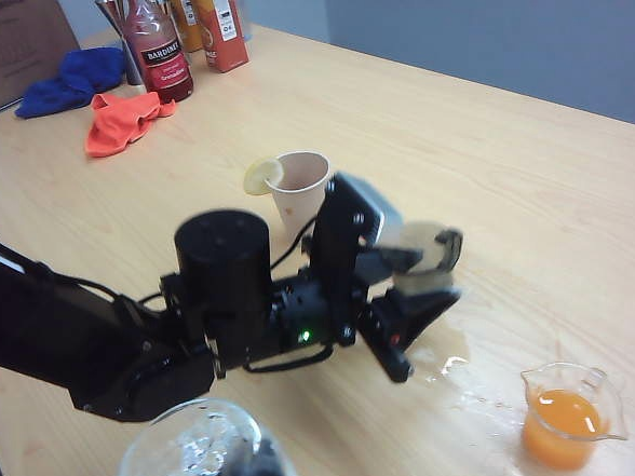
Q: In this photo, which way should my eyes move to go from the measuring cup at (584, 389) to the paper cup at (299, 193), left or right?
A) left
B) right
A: A
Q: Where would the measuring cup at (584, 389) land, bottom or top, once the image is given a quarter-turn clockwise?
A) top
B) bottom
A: B
